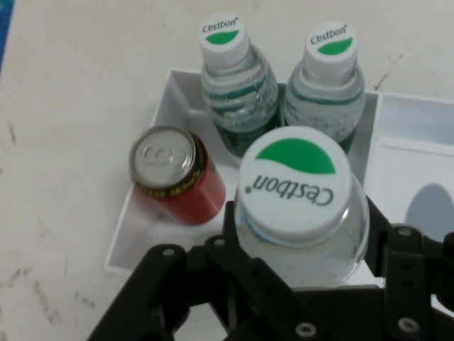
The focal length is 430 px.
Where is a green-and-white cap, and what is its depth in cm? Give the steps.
Pixel: (223, 35)
Endpoints: (215, 14), (231, 65)
Span in pixels = √((231 − 215)² + (65 − 14)²) = 53 px
True span ≈ 3.4 cm
Depth = focal length × true span ÷ span in pixels = 430 × 3.4 ÷ 53 = 27.6 cm
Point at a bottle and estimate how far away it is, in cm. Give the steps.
Pixel: (325, 94)
Endpoints: (296, 68), (364, 95)
Span in pixels = √((364 − 296)² + (95 − 68)²) = 73 px
True span ≈ 5.3 cm
Depth = focal length × true span ÷ span in pixels = 430 × 5.3 ÷ 73 = 31.2 cm
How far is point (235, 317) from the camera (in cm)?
12.1
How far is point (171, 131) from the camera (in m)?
0.342
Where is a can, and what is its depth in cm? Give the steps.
Pixel: (172, 170)
Endpoints: (152, 201), (205, 148)
Span in pixels = √((205 − 152)² + (201 − 148)²) = 75 px
True span ≈ 5.9 cm
Depth = focal length × true span ÷ span in pixels = 430 × 5.9 ÷ 75 = 33.8 cm
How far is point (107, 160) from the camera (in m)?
0.474
